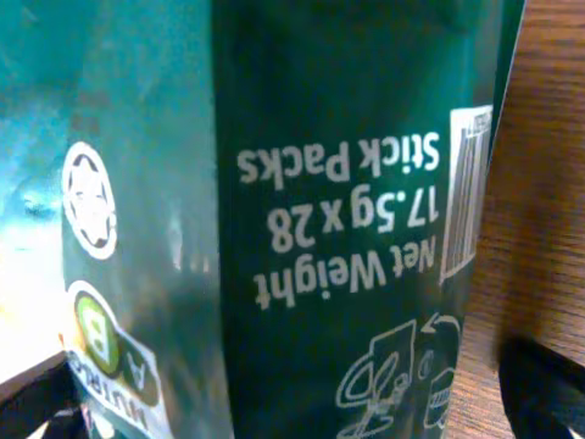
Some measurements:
**Compute the depth of pixel x=545, y=405 in camera coordinates. I need it in cm.**
7.5 cm

**Pixel x=512, y=107 is how far from the camera? I need it in cm.**
8.1 cm

**Where along the depth axis is pixel x=530, y=210, counting from the camera? I need it in cm.**
8.4 cm

